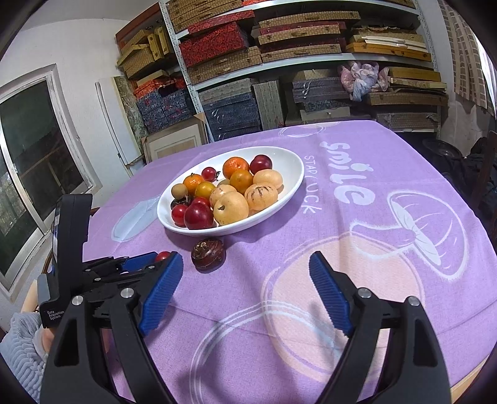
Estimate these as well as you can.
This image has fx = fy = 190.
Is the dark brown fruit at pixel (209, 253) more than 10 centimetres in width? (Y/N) N.
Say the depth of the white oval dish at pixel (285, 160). 33.3 centimetres.
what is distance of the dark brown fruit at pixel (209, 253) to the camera 20.6 centimetres.
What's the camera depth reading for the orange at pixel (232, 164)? 32.2 centimetres.
